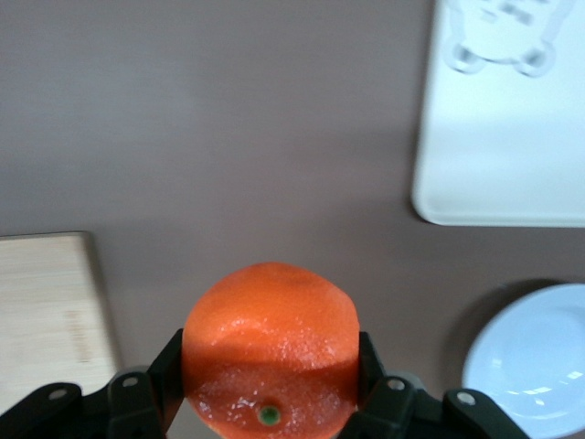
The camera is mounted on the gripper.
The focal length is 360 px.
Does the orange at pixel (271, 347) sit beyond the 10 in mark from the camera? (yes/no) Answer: no
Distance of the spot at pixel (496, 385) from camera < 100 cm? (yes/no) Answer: yes
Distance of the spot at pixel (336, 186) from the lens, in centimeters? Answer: 38 cm
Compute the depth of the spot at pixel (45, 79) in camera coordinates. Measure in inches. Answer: 13 in
